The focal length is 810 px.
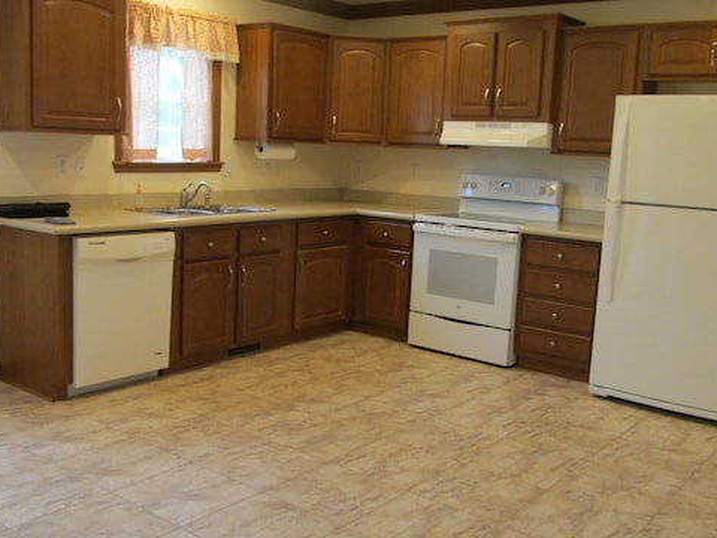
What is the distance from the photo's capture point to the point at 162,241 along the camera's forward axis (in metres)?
4.31

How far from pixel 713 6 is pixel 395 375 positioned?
9.55ft

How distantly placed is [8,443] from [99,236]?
1.09m

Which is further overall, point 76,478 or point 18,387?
point 18,387

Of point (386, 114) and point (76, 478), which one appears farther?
point (386, 114)

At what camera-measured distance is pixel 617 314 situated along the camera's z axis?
444 cm

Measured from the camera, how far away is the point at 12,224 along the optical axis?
4077mm

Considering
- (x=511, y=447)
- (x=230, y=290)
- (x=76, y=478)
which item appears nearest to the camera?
(x=76, y=478)

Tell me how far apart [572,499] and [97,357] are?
2.40 meters

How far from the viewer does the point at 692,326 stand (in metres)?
4.21

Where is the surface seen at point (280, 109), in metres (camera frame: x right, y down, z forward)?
(-0.54, -1.09, 5.52)

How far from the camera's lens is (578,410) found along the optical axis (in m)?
4.38

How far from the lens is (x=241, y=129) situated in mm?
5582

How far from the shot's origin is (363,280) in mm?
5808

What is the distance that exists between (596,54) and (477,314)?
5.72 ft

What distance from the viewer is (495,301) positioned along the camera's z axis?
16.8ft

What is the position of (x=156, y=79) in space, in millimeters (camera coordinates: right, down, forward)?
(-1268, -1184, 5043)

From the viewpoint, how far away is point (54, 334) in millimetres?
3982

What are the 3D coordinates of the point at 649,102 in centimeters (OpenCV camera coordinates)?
(150, -86, 422)

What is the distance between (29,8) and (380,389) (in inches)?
106

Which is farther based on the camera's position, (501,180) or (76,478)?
(501,180)

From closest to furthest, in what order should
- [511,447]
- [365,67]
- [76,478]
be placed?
[76,478]
[511,447]
[365,67]

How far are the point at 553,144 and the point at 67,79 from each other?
2.92 meters
